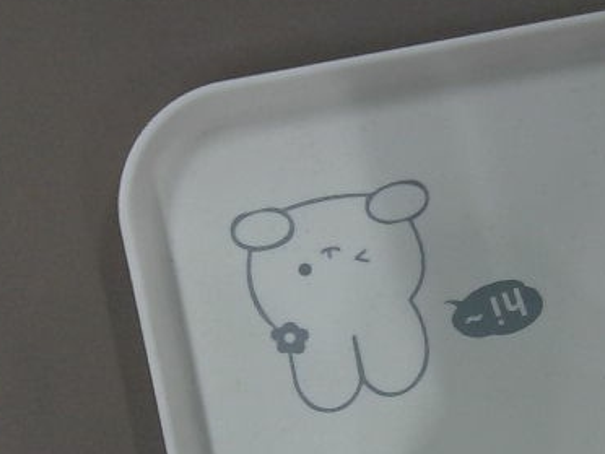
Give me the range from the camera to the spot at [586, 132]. 23.6 cm
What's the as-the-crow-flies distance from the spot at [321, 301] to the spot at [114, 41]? 9.8 cm
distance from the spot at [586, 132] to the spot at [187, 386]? 14.4 cm
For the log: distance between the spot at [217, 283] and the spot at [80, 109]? 6.5 cm
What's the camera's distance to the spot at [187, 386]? 21.9 cm
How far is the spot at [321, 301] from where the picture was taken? 22.5 cm
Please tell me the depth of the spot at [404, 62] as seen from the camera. 22.7 cm
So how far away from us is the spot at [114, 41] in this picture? 22.9 cm
